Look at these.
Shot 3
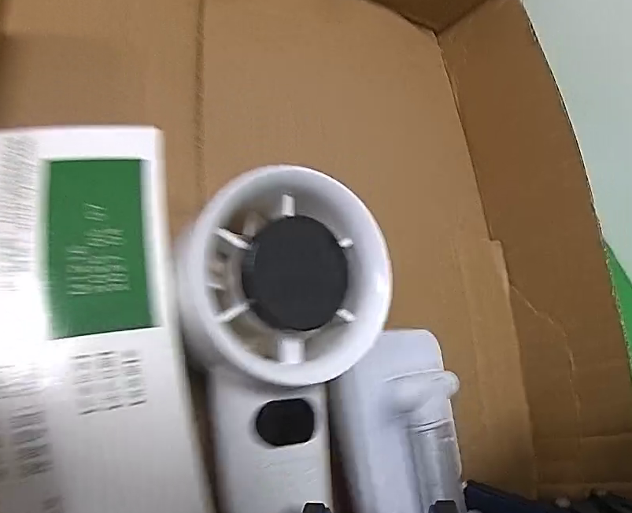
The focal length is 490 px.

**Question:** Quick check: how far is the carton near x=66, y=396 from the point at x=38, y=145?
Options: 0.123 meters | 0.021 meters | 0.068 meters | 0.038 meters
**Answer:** 0.068 meters

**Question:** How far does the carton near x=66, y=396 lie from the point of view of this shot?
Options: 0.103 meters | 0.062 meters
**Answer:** 0.103 meters

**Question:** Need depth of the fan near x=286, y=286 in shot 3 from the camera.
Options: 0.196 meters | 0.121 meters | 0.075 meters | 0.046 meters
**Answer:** 0.121 meters

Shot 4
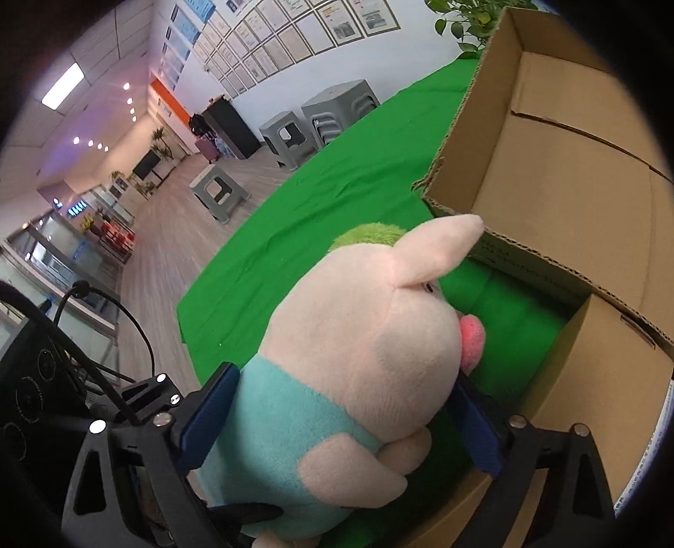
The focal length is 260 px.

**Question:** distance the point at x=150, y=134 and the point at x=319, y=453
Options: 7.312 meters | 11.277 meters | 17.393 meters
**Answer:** 7.312 meters

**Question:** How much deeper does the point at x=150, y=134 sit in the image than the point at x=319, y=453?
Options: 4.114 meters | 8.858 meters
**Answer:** 4.114 meters

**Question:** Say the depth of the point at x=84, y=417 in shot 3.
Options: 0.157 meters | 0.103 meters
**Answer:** 0.103 meters

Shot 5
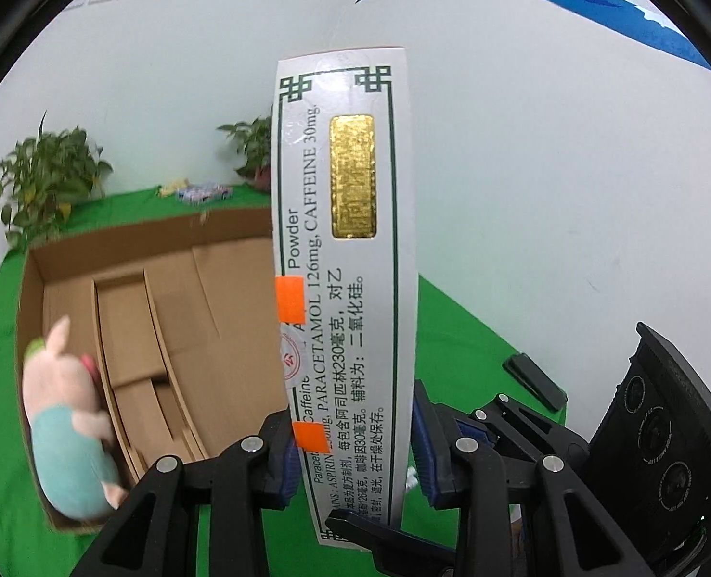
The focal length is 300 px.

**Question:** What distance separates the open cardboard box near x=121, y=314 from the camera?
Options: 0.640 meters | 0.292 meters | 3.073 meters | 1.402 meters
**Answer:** 0.292 meters

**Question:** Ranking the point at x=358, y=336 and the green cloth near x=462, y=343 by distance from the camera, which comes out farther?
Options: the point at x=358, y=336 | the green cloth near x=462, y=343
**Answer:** the green cloth near x=462, y=343

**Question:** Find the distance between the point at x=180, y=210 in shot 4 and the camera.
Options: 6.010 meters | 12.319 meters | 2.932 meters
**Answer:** 2.932 meters

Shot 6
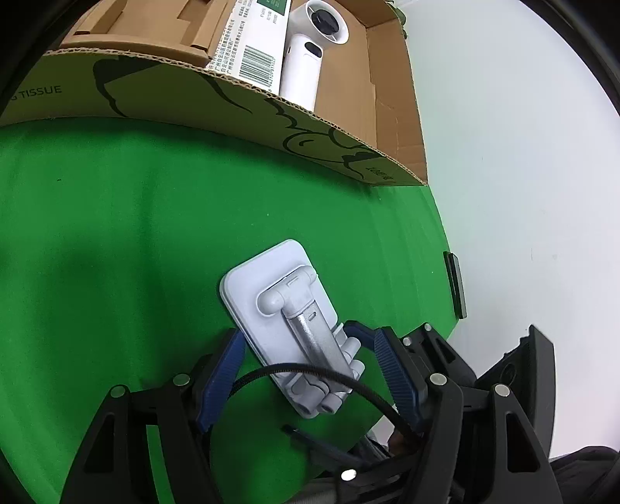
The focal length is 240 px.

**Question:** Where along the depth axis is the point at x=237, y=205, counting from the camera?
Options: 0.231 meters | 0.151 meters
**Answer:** 0.151 meters

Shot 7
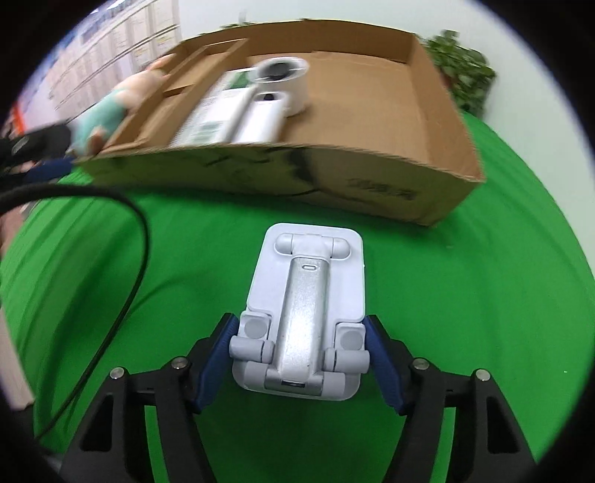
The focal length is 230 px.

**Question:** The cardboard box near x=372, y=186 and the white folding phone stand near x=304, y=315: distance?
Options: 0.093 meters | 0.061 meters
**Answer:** 0.093 meters

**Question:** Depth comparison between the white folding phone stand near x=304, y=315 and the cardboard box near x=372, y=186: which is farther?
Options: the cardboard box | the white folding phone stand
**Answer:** the cardboard box

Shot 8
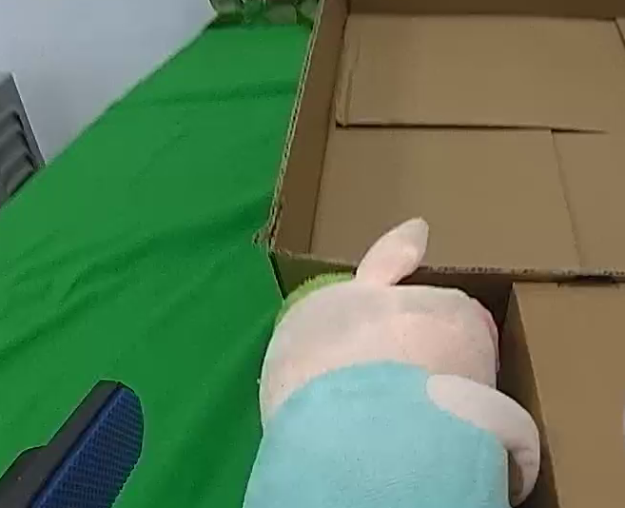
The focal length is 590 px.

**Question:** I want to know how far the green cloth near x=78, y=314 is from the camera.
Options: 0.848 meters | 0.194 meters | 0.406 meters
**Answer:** 0.406 meters

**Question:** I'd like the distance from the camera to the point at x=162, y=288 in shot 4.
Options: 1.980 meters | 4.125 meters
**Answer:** 1.980 meters

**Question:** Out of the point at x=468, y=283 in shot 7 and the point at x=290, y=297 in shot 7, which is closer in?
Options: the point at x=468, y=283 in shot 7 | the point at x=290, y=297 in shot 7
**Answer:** the point at x=290, y=297 in shot 7

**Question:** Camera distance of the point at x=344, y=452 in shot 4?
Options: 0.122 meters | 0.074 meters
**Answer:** 0.074 meters

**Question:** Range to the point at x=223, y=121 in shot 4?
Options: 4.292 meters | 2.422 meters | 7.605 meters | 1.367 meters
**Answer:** 2.422 meters

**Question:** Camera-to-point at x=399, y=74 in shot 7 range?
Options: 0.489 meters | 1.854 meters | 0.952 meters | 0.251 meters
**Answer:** 0.251 meters

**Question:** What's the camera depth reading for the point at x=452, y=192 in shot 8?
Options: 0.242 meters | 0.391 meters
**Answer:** 0.391 meters

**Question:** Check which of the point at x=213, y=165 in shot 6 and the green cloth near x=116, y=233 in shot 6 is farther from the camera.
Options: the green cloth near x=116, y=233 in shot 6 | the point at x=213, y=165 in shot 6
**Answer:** the point at x=213, y=165 in shot 6

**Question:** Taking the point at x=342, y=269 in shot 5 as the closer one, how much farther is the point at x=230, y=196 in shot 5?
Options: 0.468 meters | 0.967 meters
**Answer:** 0.967 meters

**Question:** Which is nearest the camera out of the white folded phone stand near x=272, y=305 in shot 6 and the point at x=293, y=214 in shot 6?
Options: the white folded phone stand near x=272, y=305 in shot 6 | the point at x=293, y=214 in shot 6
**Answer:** the white folded phone stand near x=272, y=305 in shot 6

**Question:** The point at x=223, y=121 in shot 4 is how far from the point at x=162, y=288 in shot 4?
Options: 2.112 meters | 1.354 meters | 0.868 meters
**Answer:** 2.112 meters

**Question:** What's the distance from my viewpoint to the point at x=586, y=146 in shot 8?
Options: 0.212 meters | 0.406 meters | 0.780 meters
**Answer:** 0.406 meters

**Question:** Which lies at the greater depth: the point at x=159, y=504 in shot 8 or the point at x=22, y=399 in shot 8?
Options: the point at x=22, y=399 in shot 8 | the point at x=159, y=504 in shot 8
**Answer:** the point at x=22, y=399 in shot 8

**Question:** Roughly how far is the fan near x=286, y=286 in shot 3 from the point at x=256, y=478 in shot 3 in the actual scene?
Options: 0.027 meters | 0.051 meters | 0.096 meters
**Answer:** 0.051 meters

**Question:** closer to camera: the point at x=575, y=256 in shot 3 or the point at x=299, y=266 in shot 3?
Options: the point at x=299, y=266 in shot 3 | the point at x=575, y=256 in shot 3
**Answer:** the point at x=299, y=266 in shot 3

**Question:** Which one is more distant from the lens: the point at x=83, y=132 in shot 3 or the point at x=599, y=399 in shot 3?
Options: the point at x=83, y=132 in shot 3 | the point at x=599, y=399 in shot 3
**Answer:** the point at x=599, y=399 in shot 3

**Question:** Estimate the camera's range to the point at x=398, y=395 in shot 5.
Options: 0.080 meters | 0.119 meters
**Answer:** 0.080 meters

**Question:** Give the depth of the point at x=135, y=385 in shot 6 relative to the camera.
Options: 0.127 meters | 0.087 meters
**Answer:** 0.087 meters

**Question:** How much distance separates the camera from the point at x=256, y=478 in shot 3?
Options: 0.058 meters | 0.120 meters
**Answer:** 0.120 meters

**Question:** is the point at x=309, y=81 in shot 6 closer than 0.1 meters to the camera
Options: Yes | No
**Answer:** No

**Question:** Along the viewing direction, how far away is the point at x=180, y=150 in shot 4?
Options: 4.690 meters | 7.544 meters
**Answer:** 4.690 meters

